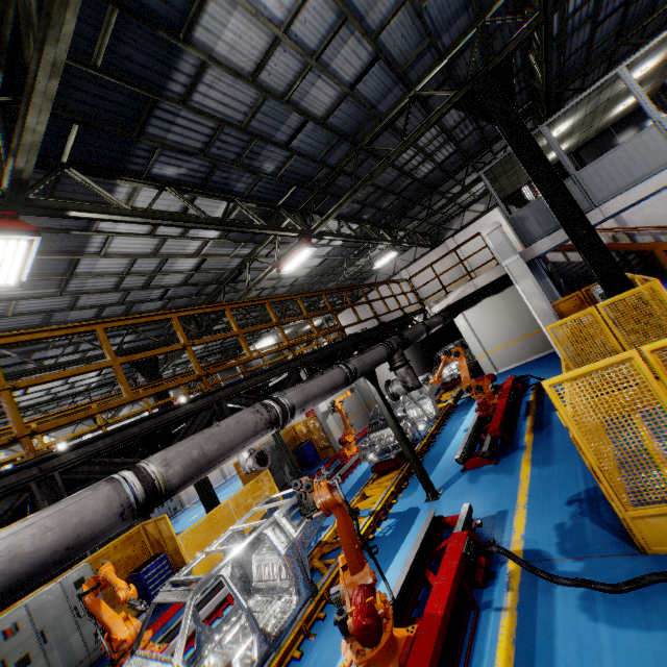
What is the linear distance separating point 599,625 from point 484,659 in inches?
49.6

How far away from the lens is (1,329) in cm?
955

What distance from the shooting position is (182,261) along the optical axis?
11.0 meters

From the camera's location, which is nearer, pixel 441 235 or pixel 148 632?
pixel 148 632

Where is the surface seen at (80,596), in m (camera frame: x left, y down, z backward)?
(4.80, 5.00, -6.33)

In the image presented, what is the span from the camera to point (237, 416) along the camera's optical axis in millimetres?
4398

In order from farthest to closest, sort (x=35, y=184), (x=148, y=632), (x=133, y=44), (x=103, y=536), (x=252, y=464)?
(x=252, y=464) → (x=148, y=632) → (x=35, y=184) → (x=133, y=44) → (x=103, y=536)

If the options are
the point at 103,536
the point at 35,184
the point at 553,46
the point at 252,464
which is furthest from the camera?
the point at 553,46

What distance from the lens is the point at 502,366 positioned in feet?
50.3

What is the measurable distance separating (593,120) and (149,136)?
1453 centimetres

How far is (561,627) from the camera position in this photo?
11.8 ft

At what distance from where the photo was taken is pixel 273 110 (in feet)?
23.8

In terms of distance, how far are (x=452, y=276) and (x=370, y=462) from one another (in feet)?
56.3

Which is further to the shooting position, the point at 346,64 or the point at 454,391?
the point at 454,391

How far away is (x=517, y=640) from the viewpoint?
3717 mm

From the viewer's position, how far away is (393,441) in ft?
32.7

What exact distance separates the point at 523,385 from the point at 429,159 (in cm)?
922

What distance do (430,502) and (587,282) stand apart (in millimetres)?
18882

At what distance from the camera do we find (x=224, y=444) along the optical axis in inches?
157

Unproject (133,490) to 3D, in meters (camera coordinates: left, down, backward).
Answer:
(1.88, 1.48, -3.15)

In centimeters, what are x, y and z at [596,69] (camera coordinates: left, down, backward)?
(-1026, -1030, -1300)

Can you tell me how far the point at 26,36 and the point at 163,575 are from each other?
12.4 meters
